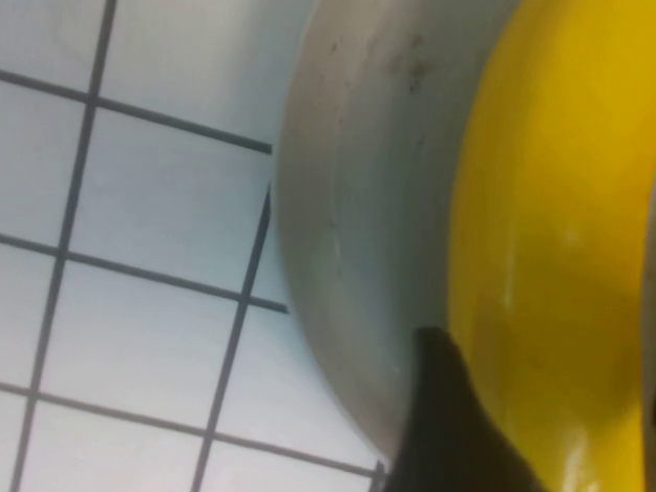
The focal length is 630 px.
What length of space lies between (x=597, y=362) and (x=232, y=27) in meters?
0.113

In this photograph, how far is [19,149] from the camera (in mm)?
163

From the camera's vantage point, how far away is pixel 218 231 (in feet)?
0.551

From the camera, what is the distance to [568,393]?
122mm

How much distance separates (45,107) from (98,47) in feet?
0.066

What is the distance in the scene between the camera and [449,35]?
159 millimetres

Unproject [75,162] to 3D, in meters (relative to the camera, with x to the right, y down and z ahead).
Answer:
(-0.064, -0.021, 0.164)

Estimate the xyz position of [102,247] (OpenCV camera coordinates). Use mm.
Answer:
(-59, 0, 168)

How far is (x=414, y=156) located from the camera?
0.536 ft

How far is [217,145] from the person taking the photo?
16.4cm

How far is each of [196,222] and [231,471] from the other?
0.071 meters

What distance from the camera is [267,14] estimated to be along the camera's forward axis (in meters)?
0.158

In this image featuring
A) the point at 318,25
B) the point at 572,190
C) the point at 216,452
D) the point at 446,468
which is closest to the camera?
the point at 446,468

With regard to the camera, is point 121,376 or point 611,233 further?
point 121,376

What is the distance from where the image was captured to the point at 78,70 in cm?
16.0

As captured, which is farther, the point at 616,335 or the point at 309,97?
the point at 309,97

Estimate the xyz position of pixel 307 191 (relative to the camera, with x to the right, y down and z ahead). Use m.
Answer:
(-0.005, -0.014, 0.162)

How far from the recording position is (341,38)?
0.157 meters

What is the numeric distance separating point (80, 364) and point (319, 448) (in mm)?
70

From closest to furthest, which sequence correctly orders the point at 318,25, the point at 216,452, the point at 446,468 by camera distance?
the point at 446,468
the point at 318,25
the point at 216,452

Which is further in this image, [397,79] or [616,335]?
[397,79]
